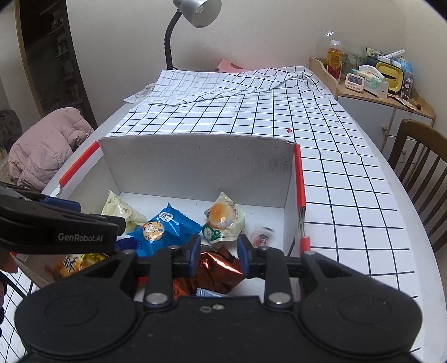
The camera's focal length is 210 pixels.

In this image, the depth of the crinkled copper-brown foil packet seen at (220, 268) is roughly 6.8 inches.
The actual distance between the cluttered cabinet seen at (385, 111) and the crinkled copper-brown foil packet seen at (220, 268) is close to 33.6 inches.
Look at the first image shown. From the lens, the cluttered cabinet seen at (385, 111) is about 22.9 inches away.
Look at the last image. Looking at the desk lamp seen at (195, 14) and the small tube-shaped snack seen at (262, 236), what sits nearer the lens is the small tube-shaped snack.
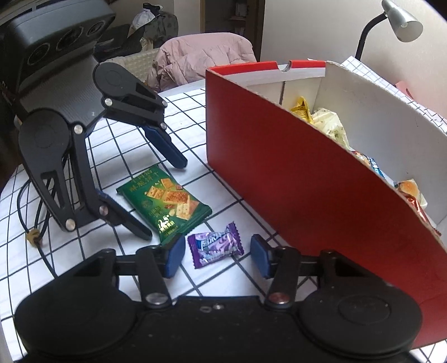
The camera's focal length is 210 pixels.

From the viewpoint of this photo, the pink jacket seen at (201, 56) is 33.1 inches away.
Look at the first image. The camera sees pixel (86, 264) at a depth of 6.7 inches.
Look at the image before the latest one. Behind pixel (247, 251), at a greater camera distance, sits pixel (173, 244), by 5.0 inches.
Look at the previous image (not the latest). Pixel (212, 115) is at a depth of 20.8 inches.
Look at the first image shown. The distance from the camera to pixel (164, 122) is 20.8 inches.
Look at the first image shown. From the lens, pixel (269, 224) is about 10.6 inches away.
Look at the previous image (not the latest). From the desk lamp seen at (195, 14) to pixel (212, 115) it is 15.0 inches.
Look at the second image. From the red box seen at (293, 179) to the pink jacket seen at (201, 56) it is 37.9 inches.
